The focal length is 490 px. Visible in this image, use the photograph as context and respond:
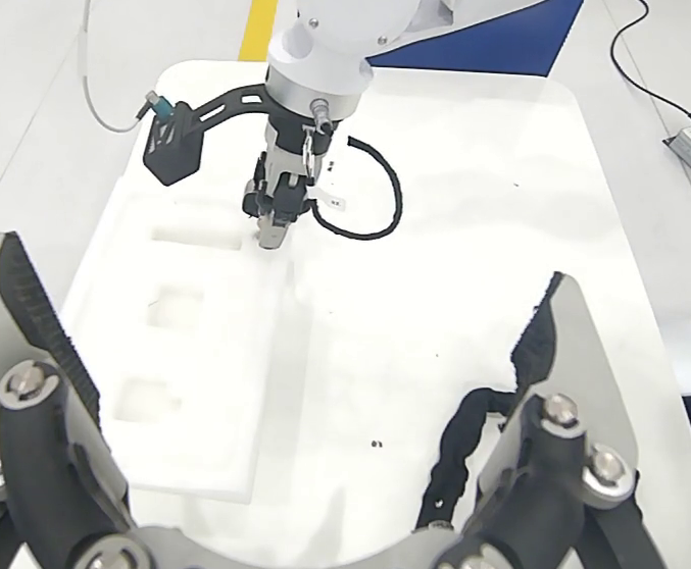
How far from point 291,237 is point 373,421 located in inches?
8.57

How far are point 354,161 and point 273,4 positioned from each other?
151.5cm

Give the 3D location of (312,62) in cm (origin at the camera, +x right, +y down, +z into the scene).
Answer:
(-2.1, -14.9, 31.8)

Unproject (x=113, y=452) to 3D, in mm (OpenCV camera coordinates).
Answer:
(-187, 136, 385)

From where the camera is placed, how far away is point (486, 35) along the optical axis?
2.361 ft

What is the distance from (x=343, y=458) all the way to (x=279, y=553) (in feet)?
0.30

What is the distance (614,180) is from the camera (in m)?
1.47

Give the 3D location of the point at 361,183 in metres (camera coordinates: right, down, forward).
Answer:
(0.020, -0.124, 0.596)

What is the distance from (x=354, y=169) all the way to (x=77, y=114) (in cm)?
124.7

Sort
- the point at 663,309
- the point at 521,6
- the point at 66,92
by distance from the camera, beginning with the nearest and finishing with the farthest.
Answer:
the point at 521,6 < the point at 663,309 < the point at 66,92

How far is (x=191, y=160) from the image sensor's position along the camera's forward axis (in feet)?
1.20

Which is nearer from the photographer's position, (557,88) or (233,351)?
(233,351)

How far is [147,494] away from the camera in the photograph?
15.95 inches

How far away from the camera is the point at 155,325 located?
45.1cm

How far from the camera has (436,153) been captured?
630 mm

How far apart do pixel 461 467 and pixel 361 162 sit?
367mm

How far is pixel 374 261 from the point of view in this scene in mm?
540

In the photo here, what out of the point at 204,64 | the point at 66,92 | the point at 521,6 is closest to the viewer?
the point at 521,6

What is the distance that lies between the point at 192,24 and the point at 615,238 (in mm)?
1675

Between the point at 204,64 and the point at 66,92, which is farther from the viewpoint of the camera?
the point at 66,92

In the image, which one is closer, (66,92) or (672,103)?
(66,92)

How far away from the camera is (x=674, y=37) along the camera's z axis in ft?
6.09

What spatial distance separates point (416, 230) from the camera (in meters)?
0.57
